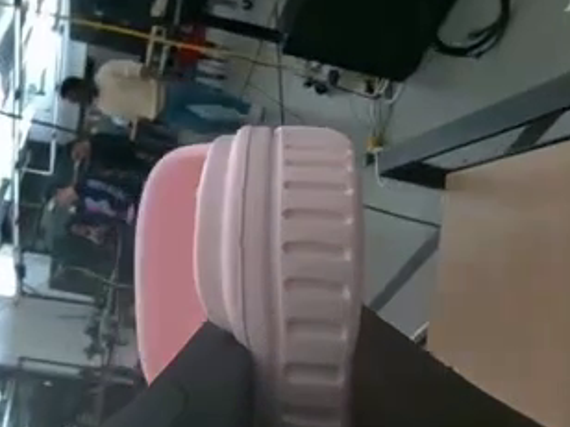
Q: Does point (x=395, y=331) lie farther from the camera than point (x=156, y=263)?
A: no
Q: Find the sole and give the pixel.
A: (x=297, y=304)
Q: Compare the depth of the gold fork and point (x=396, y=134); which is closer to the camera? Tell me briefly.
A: I can't tell, because I don't see any gold fork.
